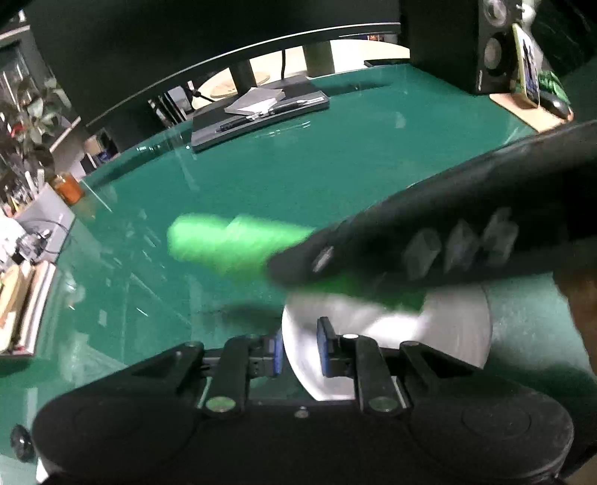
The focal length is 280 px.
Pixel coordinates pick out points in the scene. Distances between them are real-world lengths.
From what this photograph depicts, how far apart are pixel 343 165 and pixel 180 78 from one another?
26.9 cm

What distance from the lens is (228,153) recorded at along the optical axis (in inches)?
13.74

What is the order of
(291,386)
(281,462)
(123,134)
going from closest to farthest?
1. (281,462)
2. (291,386)
3. (123,134)

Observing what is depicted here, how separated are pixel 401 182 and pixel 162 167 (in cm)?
34.4

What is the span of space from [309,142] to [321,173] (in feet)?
0.225

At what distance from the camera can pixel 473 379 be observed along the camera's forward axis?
0.207ft

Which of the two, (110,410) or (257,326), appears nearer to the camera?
(110,410)

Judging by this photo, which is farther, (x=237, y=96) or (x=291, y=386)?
(x=237, y=96)

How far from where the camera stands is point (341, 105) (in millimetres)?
378

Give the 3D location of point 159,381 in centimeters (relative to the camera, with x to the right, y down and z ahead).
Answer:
(-4.1, 3.6, 6.6)

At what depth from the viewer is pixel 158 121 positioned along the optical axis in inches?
69.41

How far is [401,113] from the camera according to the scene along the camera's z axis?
339 mm

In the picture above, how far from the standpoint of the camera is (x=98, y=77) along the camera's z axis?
25.2cm

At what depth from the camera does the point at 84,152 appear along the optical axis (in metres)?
1.333

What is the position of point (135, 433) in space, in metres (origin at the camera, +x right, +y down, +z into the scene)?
(-0.037, 0.039, 0.044)

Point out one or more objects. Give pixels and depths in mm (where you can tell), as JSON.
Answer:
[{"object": "white bowl", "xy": [459, 328], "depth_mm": 156}, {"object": "cloth", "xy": [231, 243], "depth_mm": 133}, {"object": "green table", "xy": [336, 168], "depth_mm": 286}, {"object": "orange jar", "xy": [67, 187]}, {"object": "speaker", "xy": [489, 49]}, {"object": "wooden stand", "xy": [520, 108], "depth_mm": 316}]

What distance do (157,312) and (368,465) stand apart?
23.3cm

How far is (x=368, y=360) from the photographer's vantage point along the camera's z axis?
8.1 cm
